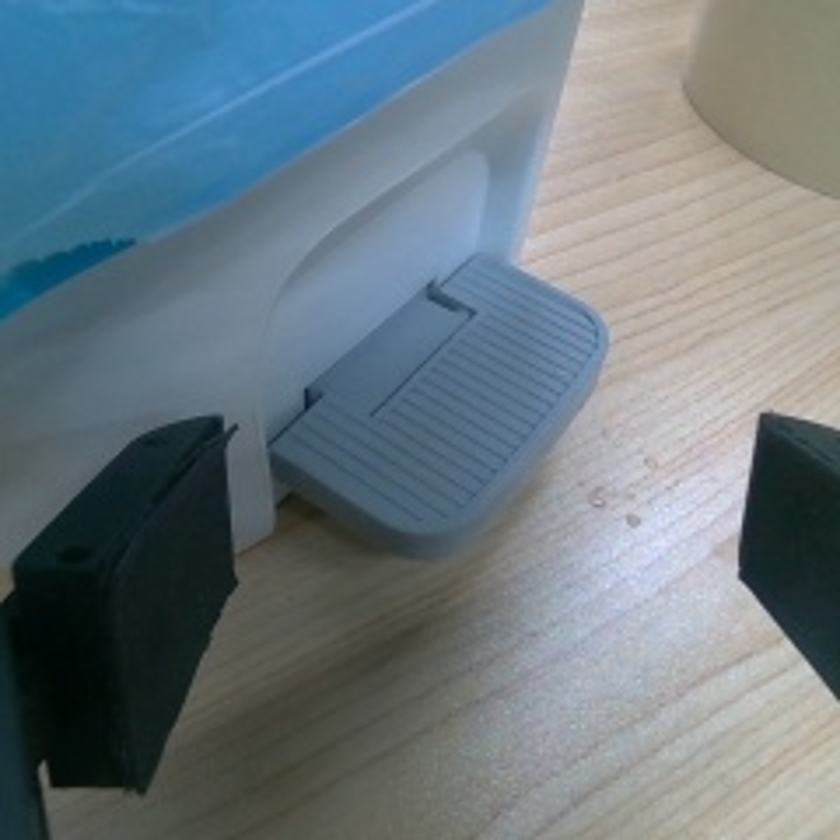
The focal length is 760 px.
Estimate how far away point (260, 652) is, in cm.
14.4
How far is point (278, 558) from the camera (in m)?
0.15
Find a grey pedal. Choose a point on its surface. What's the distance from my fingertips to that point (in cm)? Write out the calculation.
Where the fingertips would meet: at (471, 470), depth: about 11.4 cm
Grey pedal: at (446, 400), depth: about 14.5 cm
Forward = object depth - fingertip depth = 14.5 - 11.4 = 3.1 cm
Right of the fingertips: about -0.2 cm
Down from the fingertips: about -1.1 cm
Straight-line distance = sqrt(forward^2 + right^2 + down^2) = sqrt(3.1^2 + (-0.2)^2 + (-1.1)^2) = 3.3 cm
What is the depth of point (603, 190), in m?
0.23
